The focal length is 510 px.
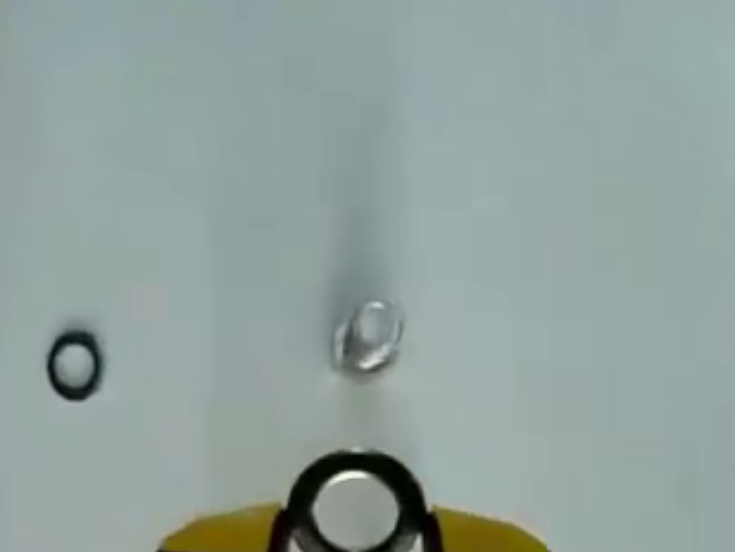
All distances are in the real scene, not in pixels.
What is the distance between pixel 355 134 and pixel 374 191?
0.03m

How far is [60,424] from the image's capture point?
0.682 feet

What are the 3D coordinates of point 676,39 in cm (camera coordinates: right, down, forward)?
(24.1, -18.4, 30.6)

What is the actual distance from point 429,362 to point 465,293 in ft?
0.12

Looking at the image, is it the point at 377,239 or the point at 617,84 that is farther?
the point at 617,84

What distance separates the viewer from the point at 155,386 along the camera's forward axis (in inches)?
8.58

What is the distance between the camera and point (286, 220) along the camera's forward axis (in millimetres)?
243

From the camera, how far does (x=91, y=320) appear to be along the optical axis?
0.729 ft

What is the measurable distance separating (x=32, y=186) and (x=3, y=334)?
0.277 feet

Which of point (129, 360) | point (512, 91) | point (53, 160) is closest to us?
point (129, 360)

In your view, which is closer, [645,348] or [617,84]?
[645,348]

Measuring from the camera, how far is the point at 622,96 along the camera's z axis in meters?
0.28

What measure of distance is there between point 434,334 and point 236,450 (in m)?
0.11

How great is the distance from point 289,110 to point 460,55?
0.352 ft

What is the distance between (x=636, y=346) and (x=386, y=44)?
0.22m

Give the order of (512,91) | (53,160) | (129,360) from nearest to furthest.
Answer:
(129,360)
(53,160)
(512,91)

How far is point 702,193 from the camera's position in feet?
0.89

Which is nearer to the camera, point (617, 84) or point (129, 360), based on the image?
point (129, 360)

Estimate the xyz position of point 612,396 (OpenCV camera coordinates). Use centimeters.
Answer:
(12.8, 6.1, 23.5)

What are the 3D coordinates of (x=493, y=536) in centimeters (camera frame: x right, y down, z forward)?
(2.6, 5.2, 9.0)

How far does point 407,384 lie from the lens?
228 millimetres

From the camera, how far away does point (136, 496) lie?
0.20 metres

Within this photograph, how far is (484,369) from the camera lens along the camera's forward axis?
233 millimetres
